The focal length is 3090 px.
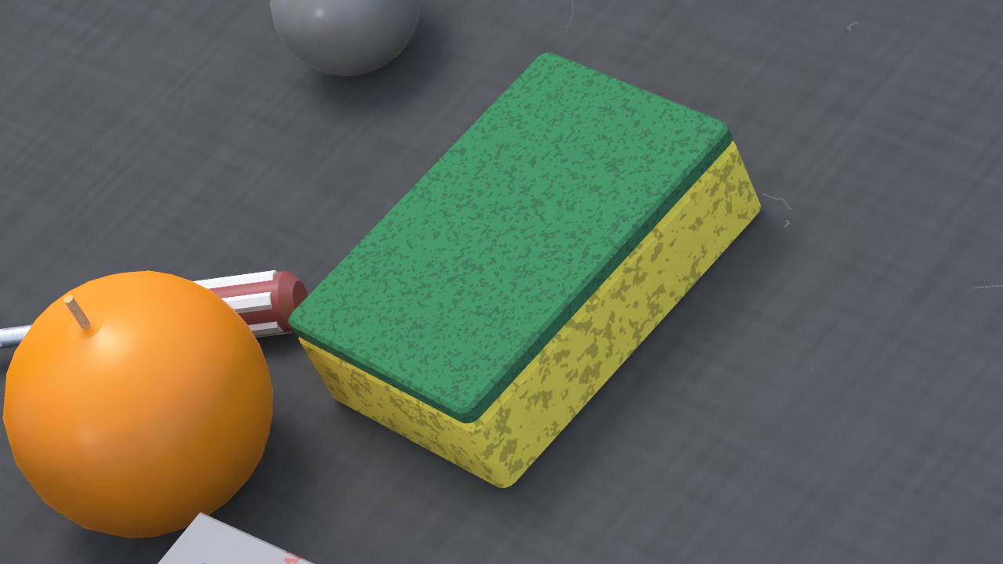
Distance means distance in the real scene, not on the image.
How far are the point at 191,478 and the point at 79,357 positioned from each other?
0.132 ft

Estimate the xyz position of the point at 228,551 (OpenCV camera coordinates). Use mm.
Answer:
(-64, 63, 724)

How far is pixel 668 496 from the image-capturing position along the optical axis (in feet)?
2.446

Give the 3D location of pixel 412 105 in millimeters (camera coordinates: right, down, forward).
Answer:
(-25, -50, 873)

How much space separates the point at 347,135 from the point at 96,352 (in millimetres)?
143

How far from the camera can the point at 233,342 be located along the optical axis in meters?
0.768

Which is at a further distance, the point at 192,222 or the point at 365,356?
the point at 192,222

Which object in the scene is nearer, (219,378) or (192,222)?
(219,378)

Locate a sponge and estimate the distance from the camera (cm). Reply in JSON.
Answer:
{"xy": [526, 265], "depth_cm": 76.6}

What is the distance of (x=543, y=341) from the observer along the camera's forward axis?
0.752 meters

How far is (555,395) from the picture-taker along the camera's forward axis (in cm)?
76.2

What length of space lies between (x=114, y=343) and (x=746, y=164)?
0.572 feet

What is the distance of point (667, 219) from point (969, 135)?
0.084m

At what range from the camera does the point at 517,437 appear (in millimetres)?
757

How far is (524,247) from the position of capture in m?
0.771

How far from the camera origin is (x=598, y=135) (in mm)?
789

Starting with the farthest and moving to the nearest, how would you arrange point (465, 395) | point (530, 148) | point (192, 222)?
point (192, 222)
point (530, 148)
point (465, 395)

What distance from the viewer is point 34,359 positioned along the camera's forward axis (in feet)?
2.508
